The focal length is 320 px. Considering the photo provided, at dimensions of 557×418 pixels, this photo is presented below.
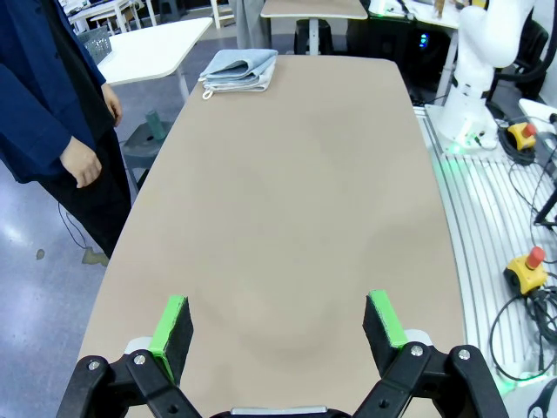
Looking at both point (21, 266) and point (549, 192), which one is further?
point (21, 266)

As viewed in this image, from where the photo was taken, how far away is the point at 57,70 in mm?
538

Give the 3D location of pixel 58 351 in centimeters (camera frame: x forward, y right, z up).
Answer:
(123.7, -112.2, -69.9)

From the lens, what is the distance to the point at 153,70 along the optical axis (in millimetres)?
970

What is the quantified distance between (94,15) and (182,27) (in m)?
2.037

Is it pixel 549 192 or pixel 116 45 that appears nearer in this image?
pixel 549 192

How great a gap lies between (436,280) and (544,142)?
2.475 ft

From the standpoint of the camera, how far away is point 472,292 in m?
0.571

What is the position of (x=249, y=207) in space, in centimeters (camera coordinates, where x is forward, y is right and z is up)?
(56.6, -5.0, 1.3)

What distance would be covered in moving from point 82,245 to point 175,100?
142.8 cm

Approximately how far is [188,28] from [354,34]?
1.430 m

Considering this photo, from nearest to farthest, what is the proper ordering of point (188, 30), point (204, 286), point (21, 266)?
point (204, 286), point (188, 30), point (21, 266)

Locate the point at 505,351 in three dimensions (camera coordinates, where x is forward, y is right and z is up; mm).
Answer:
(479, 463, -277)

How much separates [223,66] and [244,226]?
1.684 feet

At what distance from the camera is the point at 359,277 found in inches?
18.55

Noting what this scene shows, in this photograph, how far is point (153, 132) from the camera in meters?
1.433

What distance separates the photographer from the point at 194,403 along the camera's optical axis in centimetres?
37.1

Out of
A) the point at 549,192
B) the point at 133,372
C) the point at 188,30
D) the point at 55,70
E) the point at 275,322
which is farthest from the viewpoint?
the point at 188,30

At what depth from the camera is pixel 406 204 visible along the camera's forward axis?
1.793ft

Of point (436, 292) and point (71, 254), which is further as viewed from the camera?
point (71, 254)

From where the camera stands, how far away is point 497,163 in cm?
78.3

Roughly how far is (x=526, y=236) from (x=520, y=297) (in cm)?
19.1

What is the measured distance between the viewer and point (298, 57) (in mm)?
910
